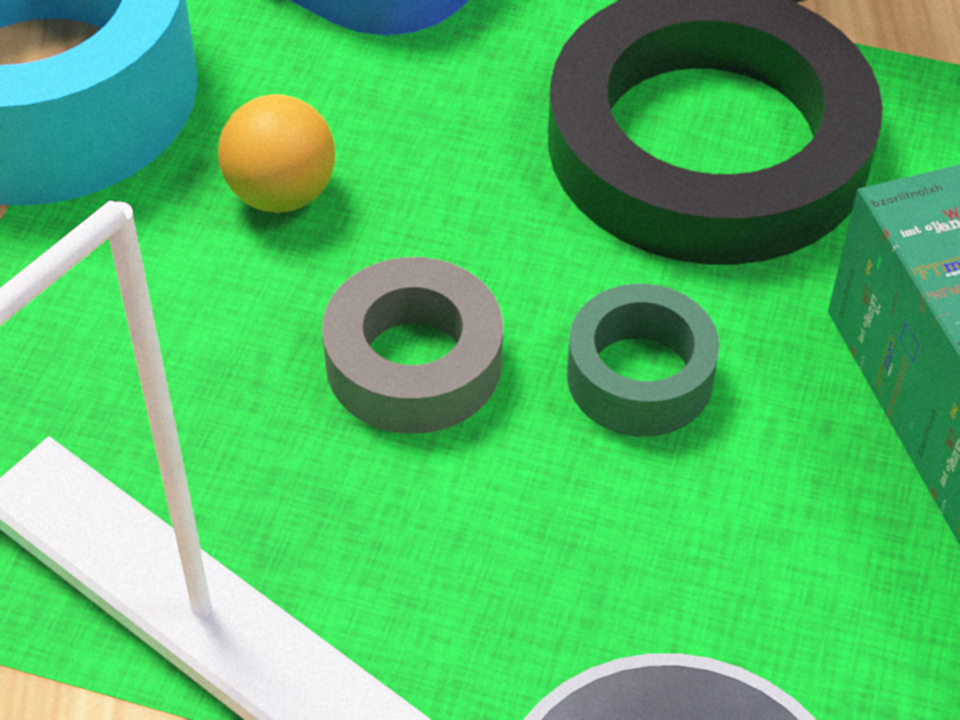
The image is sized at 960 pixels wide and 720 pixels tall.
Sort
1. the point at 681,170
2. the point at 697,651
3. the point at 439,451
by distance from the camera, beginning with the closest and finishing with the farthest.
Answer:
the point at 697,651, the point at 439,451, the point at 681,170

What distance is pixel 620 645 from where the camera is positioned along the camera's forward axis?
55.3 centimetres

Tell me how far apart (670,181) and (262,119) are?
13.8 cm

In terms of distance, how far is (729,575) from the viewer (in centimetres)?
56.8

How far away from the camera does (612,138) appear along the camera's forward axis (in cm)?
64.6

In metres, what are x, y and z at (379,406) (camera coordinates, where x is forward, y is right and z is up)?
(0.591, -0.031, -0.015)

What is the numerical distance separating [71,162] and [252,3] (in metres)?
0.115

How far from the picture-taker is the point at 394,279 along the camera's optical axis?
613mm

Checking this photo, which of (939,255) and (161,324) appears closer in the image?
(939,255)

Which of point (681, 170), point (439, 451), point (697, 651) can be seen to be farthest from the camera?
point (681, 170)

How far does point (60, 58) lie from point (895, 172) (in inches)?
11.52

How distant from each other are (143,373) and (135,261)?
0.133 ft

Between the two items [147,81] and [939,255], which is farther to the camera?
[147,81]

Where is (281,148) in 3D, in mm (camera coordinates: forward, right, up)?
(626, -66, 70)

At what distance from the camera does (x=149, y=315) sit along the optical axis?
17.21 inches

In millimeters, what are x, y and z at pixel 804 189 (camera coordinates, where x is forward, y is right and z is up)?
(632, 109, 57)

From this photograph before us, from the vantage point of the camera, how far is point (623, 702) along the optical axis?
0.451 meters

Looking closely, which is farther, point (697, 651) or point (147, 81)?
point (147, 81)

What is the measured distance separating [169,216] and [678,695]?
0.287m

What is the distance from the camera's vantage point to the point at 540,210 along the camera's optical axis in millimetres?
658

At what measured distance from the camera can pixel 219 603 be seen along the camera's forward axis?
547mm

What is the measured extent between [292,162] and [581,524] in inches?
6.17

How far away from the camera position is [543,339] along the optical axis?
2.043 ft
